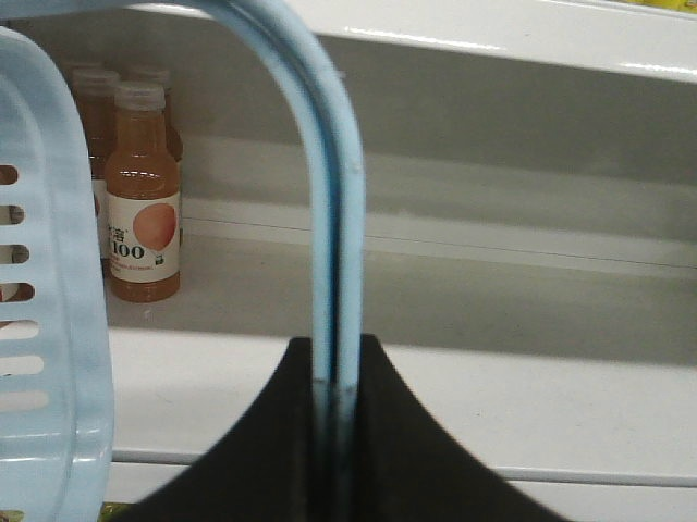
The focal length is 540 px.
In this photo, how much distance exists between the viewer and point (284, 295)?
1.738 feet

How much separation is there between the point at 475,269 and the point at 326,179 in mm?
554

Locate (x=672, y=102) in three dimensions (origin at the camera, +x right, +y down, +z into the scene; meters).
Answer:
(0.371, -0.148, 0.595)

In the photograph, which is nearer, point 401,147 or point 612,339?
point 612,339

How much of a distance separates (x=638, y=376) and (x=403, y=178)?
0.315 metres

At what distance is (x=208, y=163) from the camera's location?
58.4cm

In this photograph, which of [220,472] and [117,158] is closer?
[220,472]

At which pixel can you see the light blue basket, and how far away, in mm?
(49, 315), 234 mm

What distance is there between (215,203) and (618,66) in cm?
44.3

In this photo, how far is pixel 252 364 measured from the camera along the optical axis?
16.93 inches

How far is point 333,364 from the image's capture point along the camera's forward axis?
0.313 feet

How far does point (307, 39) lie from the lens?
0.285 feet

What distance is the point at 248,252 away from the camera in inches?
23.40

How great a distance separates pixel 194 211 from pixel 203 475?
563 millimetres

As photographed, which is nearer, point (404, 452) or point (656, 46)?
point (404, 452)

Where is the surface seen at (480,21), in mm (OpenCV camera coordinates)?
(65, -97, 243)

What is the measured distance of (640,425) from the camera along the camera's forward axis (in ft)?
1.395

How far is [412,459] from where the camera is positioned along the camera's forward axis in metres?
0.069
